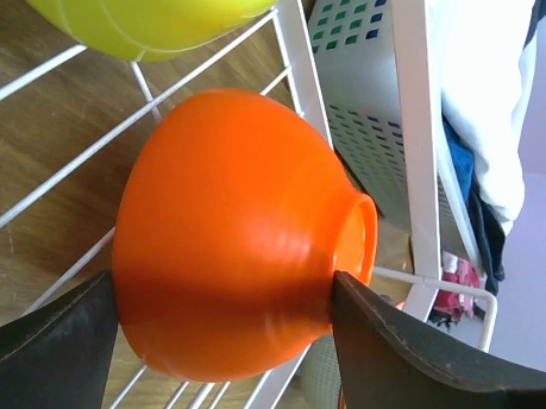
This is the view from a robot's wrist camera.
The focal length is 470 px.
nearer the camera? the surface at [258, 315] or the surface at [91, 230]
surface at [258, 315]
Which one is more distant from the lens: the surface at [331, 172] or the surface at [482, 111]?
surface at [482, 111]
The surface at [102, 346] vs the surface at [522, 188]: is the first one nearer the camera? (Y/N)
Y
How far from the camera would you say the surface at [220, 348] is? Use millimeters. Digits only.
136
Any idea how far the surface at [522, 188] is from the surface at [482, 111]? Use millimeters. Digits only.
95
